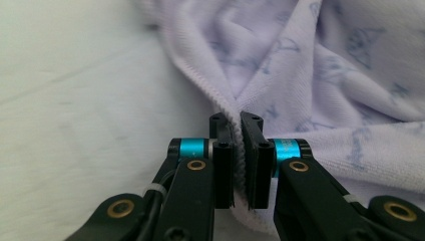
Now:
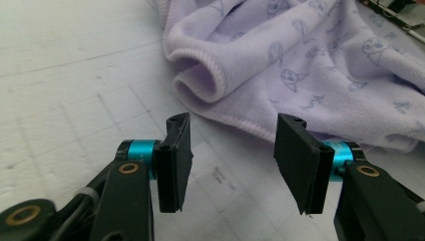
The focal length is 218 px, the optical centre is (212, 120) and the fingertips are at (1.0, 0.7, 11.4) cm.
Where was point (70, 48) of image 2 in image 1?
[35, 71]
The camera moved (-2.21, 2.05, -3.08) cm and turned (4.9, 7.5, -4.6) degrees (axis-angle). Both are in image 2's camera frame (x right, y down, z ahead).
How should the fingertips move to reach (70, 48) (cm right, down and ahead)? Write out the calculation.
Match in image 1: (35, 71)
Lens distortion: small
Corrected for the turn = (35, 71) rotated by (-4.9, -7.5, 4.6) degrees = (-9, 69)
Shift in x = -9 - 70 = -79 px
Pixels from centre = -9 - 212 = -221 px
Depth = (focal length * move right - pixels from centre * move ahead) / shift = (218 * (-2.21) - (-221) * (-3.08)) / (-79) = (-481.78 - 680.68) / (-79) = -1162.46 / (-79) = 14.7 cm
Right of the camera = (x - centre x) * depth / focal length = (70 - 212) * 14.7 / 218 = -9.6 cm
Down from the camera = (y - centre y) * depth / focal length = (48 - 120) * 14.7 / 218 = -4.9 cm
From the fingertips = (right, down, depth) - fingertips = (-9.6, -4.9, 14.7) - (1.0, 0.7, 11.4) = (-10.6, -5.6, 3.3) cm
If I closed now, would that point be between the fingertips? no
